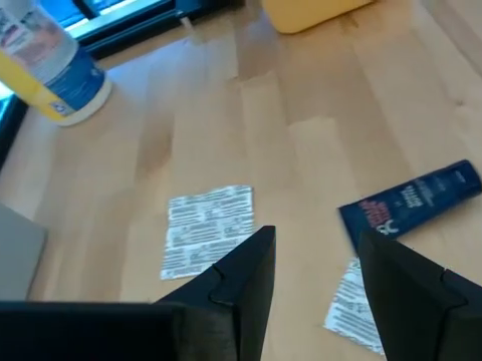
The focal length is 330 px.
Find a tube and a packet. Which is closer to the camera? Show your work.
Tube: at (414, 199), depth ≈ 23.8 cm
Packet: at (208, 230), depth ≈ 30.5 cm
Compare the depths: 23.8 < 30.5
Closer: tube
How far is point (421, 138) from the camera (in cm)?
28.7
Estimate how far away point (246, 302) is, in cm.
6.5
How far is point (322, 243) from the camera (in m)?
0.264
